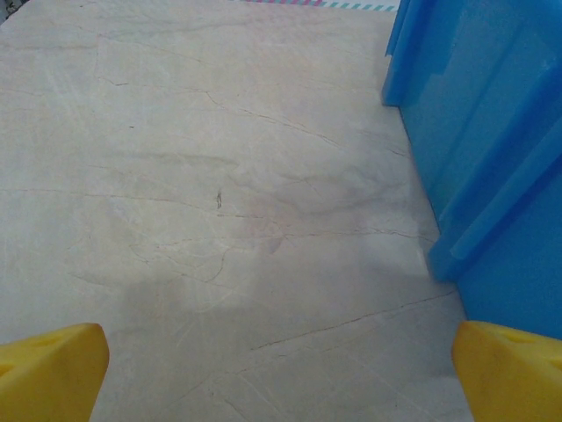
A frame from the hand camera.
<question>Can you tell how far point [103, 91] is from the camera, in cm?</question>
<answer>24.7</answer>
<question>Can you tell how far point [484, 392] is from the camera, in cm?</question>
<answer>8.1</answer>
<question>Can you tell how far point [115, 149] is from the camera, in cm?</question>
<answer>21.2</answer>
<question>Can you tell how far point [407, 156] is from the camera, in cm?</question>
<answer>21.8</answer>
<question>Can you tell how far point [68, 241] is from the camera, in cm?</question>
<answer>17.1</answer>
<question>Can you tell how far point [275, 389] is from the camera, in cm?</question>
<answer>13.5</answer>
